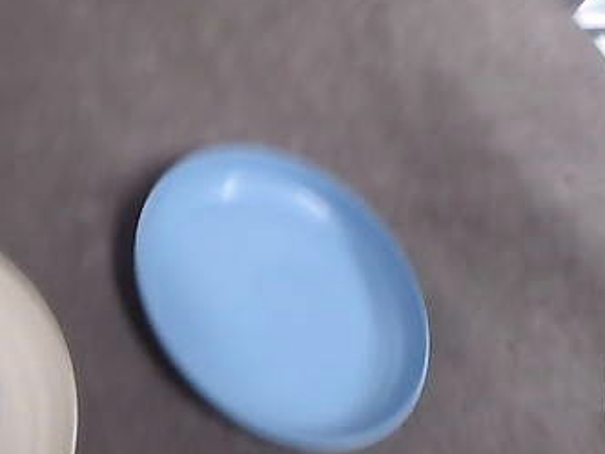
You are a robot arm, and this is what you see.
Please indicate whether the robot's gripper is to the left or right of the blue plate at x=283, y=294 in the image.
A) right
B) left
A)
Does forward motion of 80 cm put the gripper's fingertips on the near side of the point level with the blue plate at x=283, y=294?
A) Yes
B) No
B)
